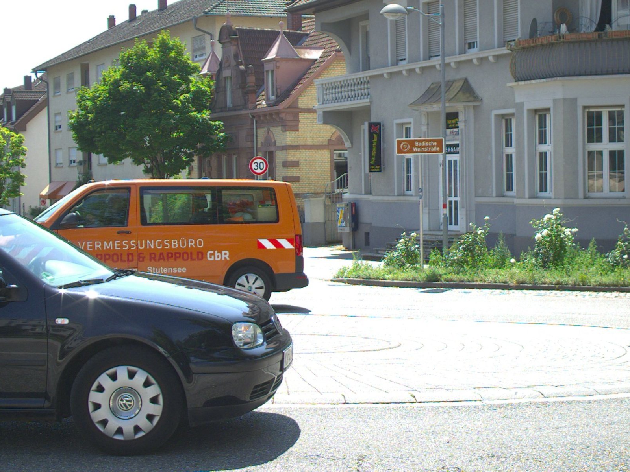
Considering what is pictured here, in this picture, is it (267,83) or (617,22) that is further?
(267,83)

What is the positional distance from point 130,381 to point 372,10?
121ft

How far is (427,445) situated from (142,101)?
4822 cm

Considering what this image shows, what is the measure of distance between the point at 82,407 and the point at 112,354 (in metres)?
0.42

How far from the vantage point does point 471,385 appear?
10333mm

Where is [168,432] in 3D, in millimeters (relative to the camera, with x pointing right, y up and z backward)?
(-825, -1104, -7619)

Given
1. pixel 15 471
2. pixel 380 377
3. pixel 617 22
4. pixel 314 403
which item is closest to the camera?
pixel 15 471

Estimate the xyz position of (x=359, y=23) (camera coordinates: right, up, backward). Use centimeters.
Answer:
(154, 729, -4651)

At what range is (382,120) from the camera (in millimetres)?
42924

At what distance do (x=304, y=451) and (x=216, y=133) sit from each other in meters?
48.6

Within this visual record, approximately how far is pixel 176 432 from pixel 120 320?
1.10 meters

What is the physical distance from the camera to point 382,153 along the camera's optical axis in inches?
1654

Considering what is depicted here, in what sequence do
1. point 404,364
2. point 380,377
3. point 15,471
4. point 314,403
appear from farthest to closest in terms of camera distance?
point 404,364
point 380,377
point 314,403
point 15,471

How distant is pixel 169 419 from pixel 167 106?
1876 inches

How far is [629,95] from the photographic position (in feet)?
105

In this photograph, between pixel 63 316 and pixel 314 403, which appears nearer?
pixel 63 316

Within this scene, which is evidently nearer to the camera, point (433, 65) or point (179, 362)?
point (179, 362)

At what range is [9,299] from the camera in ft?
25.0

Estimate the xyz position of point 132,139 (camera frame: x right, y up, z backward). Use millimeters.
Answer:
(-7394, 3872, -54678)

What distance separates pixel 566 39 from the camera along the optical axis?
32.4 metres

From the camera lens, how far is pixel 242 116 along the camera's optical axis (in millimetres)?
57217

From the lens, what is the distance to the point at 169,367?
748 cm

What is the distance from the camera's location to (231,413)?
8794mm
